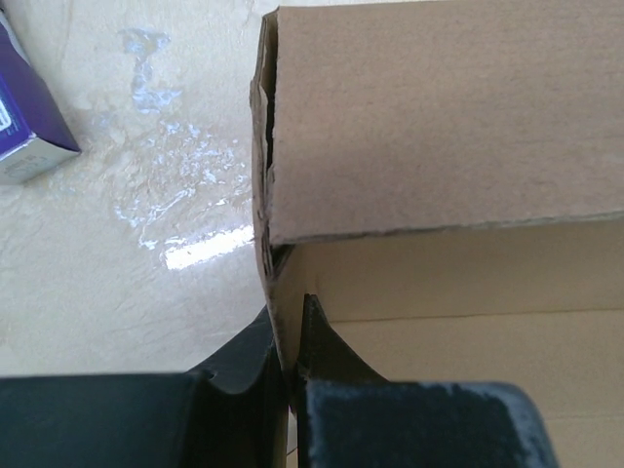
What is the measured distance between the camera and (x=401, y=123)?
74 millimetres

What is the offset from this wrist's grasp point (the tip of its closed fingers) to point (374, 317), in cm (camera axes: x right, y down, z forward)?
(4.2, 2.4, 8.1)

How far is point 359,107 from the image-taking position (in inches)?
3.00

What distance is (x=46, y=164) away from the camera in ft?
0.772

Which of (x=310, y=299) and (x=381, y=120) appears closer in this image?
(x=381, y=120)

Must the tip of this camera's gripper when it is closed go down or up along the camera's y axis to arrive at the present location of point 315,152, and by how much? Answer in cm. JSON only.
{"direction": "up", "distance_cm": 4.0}

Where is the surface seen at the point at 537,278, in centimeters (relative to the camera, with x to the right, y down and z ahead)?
(12.1, 2.3, 20.8)

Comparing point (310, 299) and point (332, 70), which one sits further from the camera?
point (310, 299)

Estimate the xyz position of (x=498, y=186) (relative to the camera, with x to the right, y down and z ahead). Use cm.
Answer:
(3.1, -0.9, 6.6)

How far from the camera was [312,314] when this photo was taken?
116 millimetres

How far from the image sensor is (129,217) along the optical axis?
247 mm

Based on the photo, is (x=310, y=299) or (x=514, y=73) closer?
(x=514, y=73)

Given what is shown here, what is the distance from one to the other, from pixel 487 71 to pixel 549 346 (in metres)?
0.212

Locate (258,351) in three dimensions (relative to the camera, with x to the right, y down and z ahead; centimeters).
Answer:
(-1.4, 2.6, 8.7)

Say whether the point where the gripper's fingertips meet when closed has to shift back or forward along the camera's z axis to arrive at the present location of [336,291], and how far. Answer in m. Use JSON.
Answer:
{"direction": "forward", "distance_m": 0.055}

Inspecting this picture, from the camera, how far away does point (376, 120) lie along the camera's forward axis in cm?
7.4

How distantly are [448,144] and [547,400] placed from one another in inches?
8.70

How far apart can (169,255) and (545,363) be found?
24.4 centimetres

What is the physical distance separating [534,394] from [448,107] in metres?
0.217

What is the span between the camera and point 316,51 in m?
0.084

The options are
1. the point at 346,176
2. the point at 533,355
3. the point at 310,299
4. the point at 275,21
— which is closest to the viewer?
the point at 346,176

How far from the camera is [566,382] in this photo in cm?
22.6

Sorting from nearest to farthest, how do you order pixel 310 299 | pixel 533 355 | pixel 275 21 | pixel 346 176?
pixel 346 176, pixel 275 21, pixel 310 299, pixel 533 355

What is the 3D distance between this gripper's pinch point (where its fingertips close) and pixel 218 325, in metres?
0.117

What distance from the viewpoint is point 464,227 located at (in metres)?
0.063

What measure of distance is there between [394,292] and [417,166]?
14.8 centimetres
